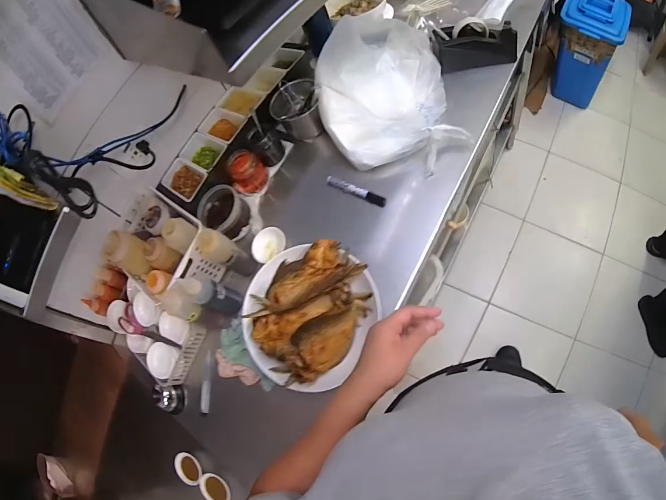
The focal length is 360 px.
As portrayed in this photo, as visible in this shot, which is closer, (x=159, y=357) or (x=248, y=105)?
(x=159, y=357)

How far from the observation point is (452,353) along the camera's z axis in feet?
4.330

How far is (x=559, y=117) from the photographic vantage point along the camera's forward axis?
146.9 centimetres

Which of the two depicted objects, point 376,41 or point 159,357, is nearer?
point 159,357

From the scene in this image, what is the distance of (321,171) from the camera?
0.756m

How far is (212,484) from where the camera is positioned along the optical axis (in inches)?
23.11

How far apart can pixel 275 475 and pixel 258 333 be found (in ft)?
0.922

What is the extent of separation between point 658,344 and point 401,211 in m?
1.331

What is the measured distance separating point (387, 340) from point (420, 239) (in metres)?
0.283

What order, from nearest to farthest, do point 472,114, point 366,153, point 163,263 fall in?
point 163,263, point 366,153, point 472,114

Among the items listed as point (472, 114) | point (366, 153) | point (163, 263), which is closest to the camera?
point (163, 263)

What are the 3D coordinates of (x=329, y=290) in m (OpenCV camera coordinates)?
(-0.006, 0.066, 0.589)

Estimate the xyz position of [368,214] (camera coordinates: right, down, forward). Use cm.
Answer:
(6.8, -6.8, 68.0)

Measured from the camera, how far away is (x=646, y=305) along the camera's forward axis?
3.423 ft

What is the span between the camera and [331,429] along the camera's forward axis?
1.177ft

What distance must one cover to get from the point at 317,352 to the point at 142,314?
399 millimetres

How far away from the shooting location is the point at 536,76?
1543 mm

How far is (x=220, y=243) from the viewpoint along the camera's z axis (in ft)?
2.023

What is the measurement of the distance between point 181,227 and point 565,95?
6.025 feet

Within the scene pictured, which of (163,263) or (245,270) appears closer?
(163,263)

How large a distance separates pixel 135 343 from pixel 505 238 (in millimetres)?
1403

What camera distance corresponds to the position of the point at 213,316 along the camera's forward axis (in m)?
0.749

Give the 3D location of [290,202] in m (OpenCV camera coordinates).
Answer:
(-0.092, -0.100, 0.765)
